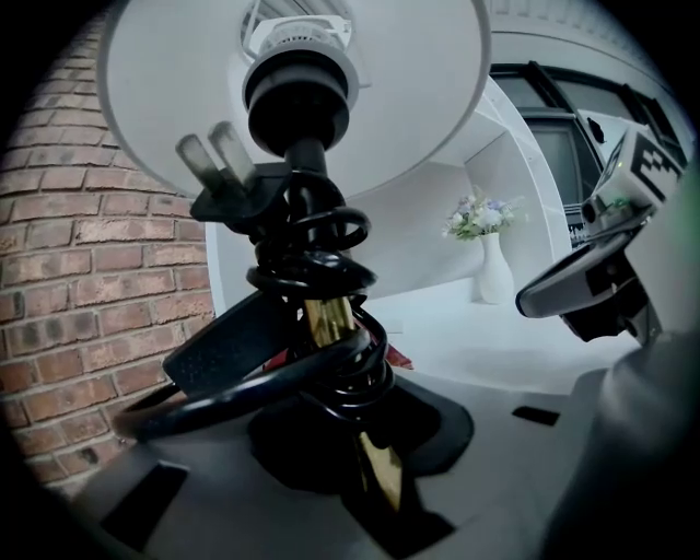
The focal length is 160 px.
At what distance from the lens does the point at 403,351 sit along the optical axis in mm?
273

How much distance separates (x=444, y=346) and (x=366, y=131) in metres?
0.503

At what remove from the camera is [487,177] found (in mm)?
408

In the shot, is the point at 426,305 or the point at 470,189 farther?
the point at 470,189

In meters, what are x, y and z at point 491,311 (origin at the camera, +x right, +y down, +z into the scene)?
(0.352, 0.074, 0.342)

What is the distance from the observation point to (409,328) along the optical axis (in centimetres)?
36.9

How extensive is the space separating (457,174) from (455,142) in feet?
0.544

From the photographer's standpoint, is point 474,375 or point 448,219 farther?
point 448,219

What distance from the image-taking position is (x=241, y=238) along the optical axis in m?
0.207

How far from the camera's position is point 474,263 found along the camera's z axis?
22.93 inches

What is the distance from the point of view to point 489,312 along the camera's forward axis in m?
0.339

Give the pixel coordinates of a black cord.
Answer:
(318, 257)

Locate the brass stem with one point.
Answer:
(327, 321)

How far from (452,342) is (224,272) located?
0.359 m

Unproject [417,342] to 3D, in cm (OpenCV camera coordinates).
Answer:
(12.5, 11.7, 29.4)

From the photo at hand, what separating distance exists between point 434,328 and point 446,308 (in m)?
0.129

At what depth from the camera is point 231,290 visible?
168mm

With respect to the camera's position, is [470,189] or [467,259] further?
[467,259]

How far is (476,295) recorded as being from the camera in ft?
1.493
